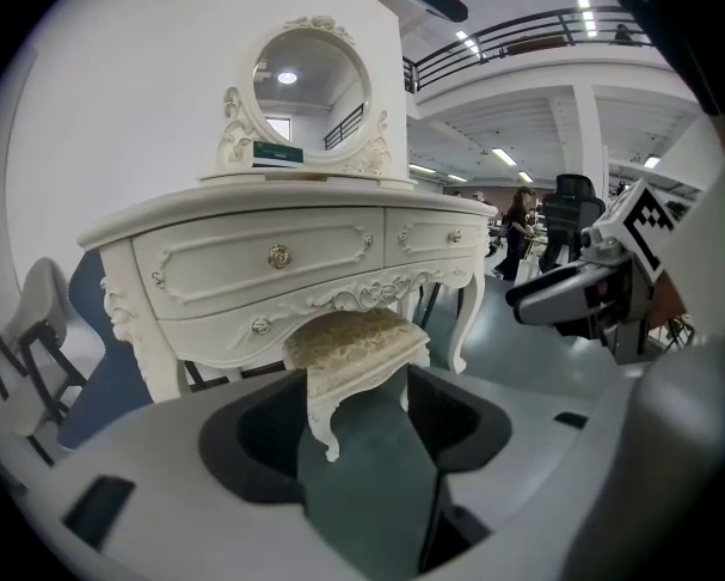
Question: Give an estimate of the distance between the stool near (356, 344) and the spot at (376, 360).
[A] 11.3 centimetres
[B] 5.8 centimetres
[C] 43.2 centimetres
[D] 22.1 centimetres
Answer: B

Question: Find which of the stool near (356, 344) and the table near (275, 265) lies farther from the camera.
[A] the stool
[B] the table
Answer: A

Question: Say the depth of the spot at (376, 360).
[A] 19.0 centimetres
[B] 156.6 centimetres
[C] 77.5 centimetres
[D] 38.4 centimetres
Answer: D

Question: I need to know which is nearer the camera, the spot at (389, 169) or the spot at (270, 230).
[A] the spot at (389, 169)
[B] the spot at (270, 230)
Answer: B

Question: Camera-to-spot at (455, 252) range?
[A] 22.5 centimetres
[B] 43.3 centimetres
[C] 83.4 centimetres
[D] 160.6 centimetres
Answer: B

Question: the spot at (354, 313) or the spot at (467, 153) nearer to camera
[A] the spot at (467, 153)
[B] the spot at (354, 313)
Answer: B

Question: Depth reading at the spot at (233, 268)?
[A] 49.4 centimetres
[B] 19.2 centimetres
[C] 12.0 centimetres
[D] 30.8 centimetres
Answer: B

